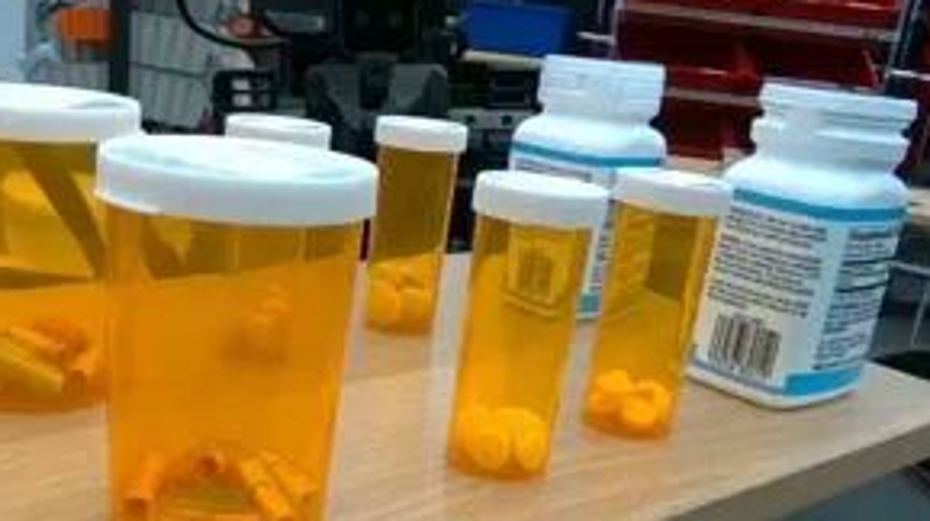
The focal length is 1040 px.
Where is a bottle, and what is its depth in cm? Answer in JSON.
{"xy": [818, 194], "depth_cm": 26.4}
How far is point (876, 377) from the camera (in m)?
0.32
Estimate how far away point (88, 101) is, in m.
0.23
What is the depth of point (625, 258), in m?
0.24
